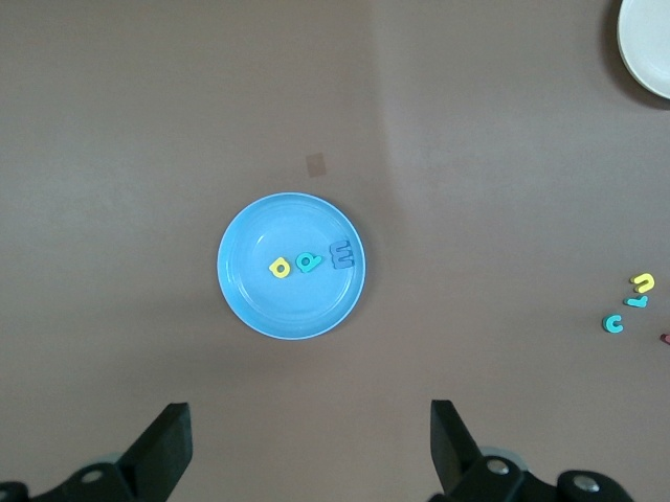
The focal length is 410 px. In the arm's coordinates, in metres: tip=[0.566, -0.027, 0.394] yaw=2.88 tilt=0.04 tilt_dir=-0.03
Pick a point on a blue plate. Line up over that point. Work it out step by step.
Blue plate: at (294, 300)
Spot straight below the gripper: (342, 273)
Error right in the image ≈ -0.066 m
Error up in the image ≈ -0.038 m
Image right, in the arm's axes = (cos(yaw), sin(yaw)) = (cos(2.88), sin(2.88)) = (-0.966, 0.259)
Image up, in the arm's axes = (-sin(yaw), cos(yaw)) = (-0.259, -0.966)
Move = error right × image right + error up × image up = -0.066 × (-0.966, 0.259) + (-0.038) × (-0.259, -0.966) = (0.074, 0.020) m
New position = tip + move = (0.566, -0.027) + (0.074, 0.020) = (0.640, -0.007) m
Distance to move = √(0.074² + 0.020²) = 0.077 m
Lined up to begin with (within 0.02 m)? 0.077 ≥ 0.02, so no
